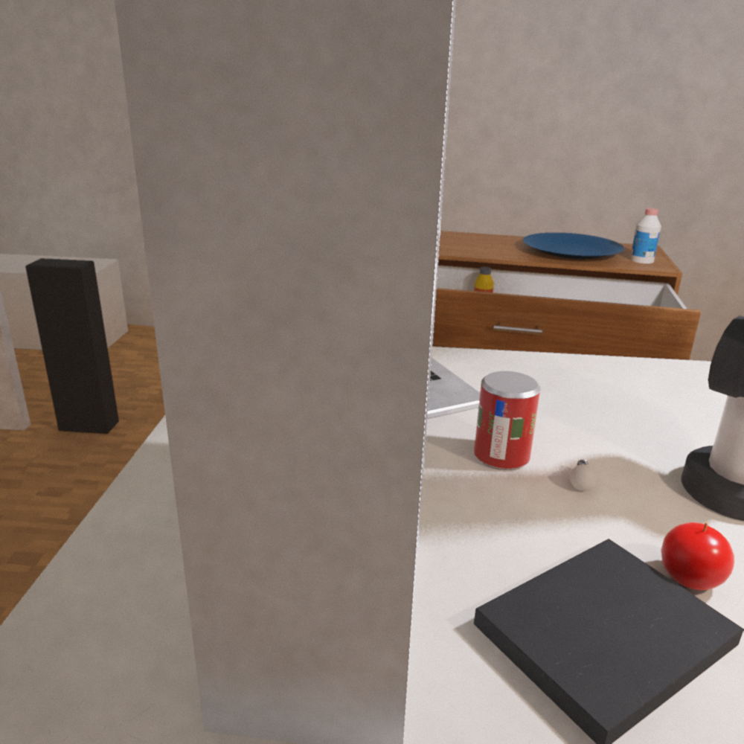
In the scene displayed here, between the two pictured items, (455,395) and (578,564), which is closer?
(578,564)

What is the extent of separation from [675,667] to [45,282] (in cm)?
209.5

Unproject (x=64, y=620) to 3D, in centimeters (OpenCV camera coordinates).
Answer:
(-27.9, 22.5, 58.9)

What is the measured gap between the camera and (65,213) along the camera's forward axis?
3.132 metres

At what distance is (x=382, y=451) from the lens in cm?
37.3

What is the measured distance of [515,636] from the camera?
21.96 inches

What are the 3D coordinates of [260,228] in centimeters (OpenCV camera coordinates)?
(-5.6, -7.2, 32.7)

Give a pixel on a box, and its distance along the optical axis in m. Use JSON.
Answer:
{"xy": [607, 637], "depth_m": 0.559}

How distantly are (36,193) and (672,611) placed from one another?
333.5 cm

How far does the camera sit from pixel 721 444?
765 mm

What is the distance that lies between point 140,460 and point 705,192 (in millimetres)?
2476

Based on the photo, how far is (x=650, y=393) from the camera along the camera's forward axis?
3.441 ft

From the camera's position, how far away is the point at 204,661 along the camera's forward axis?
18.18 inches

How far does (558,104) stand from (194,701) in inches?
99.78

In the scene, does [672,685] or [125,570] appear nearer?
[672,685]

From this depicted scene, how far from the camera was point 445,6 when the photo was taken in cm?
27.8

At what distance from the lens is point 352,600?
1.386 ft

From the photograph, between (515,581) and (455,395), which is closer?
(515,581)
